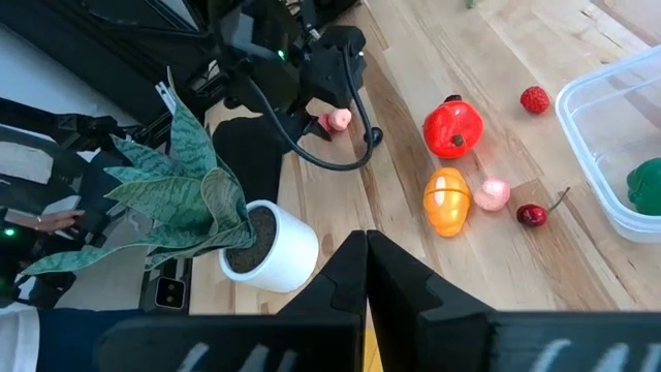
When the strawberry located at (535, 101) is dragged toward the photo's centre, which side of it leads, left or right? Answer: Left.
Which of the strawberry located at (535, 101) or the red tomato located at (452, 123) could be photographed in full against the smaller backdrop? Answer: The strawberry.
